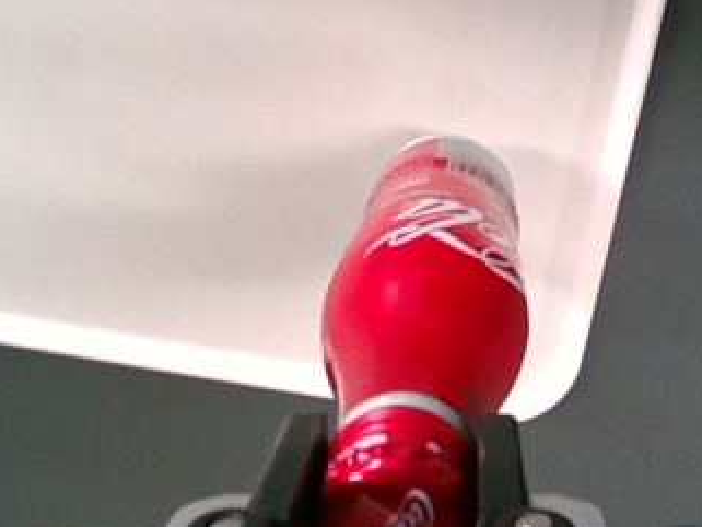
How much distance separates the camera from the pale beige-pink tray at <62, 16>? [cm] Digits only. -> 33.1
Does point <530, 248> appear deeper in the image than the small red coke bottle at <425, 309>? Return a boolean. -> True
